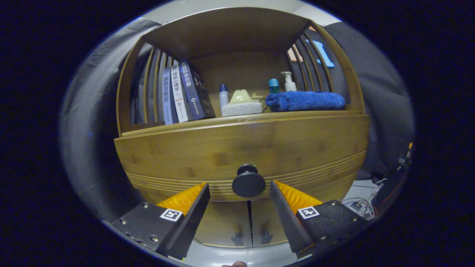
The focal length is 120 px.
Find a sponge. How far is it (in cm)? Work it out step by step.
Position in the image: (251, 108)
Opposite edges: (221, 110), (261, 107)
Apparent size = √((261 - 221)² + (110 - 107)²) = 40 px
Real size ≈ 7.2 cm
Depth = focal length · real size / apparent size = 120 · 7.2 / 40 = 21.6 cm
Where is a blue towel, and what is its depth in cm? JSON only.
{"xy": [286, 101], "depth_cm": 22.6}
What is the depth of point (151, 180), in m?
0.173
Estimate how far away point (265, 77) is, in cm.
47.0
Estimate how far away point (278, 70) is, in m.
0.461
